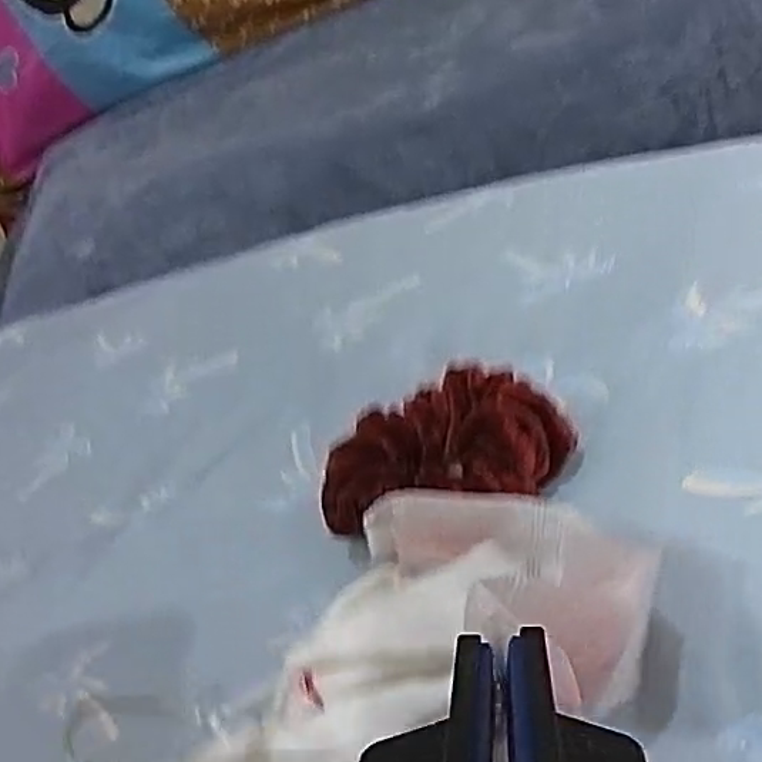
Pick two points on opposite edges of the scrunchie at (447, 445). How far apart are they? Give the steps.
Physical size ~ 7.8 cm
Edges: (324, 469), (564, 414)
Size in pixels = sqrt((564 - 324)**2 + (469 - 414)**2) = 246 px
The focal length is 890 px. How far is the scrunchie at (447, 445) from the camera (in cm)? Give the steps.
Depth = focal length * physical size / size in pixels = 890 * 7.8 / 246 = 28.2 cm
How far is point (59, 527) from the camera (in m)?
0.356
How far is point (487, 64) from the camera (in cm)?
61.3
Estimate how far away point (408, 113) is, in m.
0.586
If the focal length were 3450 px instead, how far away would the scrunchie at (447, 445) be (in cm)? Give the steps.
Depth = focal length * physical size / size in pixels = 3450 * 7.8 / 246 = 109.4 cm
